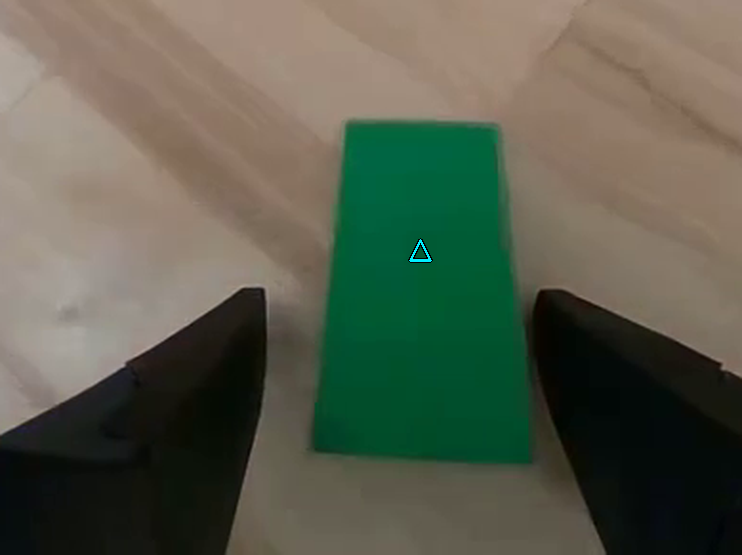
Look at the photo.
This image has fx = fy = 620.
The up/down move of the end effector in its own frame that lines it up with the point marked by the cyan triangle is 0.6 inches up.
